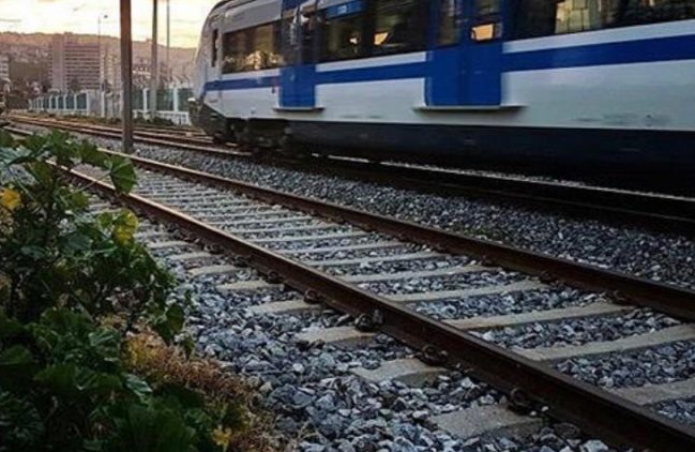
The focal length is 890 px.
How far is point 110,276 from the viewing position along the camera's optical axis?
3.26 meters

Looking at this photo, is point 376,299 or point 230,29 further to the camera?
point 230,29

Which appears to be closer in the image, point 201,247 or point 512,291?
point 512,291

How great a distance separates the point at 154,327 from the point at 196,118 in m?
16.8

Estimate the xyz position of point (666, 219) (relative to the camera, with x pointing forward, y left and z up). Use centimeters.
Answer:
(819, -289, 7)

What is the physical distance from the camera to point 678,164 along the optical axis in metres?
7.39

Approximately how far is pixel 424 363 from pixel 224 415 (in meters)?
1.46

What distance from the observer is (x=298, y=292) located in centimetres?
576

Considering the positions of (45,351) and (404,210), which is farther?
(404,210)

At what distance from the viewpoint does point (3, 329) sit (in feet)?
6.93

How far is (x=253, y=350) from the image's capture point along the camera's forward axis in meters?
4.48

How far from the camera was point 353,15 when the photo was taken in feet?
39.1

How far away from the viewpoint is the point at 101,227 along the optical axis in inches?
136

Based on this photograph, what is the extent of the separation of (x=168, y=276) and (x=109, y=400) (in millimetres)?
1171

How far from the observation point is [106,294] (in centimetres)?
332

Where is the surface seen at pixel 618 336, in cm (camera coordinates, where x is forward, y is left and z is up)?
(488, -146, -59)

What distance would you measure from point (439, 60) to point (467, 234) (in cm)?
264

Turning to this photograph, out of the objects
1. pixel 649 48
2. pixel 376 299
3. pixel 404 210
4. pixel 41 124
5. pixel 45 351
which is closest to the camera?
pixel 45 351

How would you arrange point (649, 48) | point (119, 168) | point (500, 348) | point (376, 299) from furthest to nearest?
point (649, 48)
point (376, 299)
point (500, 348)
point (119, 168)

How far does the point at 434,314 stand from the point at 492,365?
1.29 meters

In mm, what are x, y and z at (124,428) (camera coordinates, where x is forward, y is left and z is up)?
(1993, 499, -454)

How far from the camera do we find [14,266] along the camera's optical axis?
317 cm

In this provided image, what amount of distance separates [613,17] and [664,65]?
2.38 feet
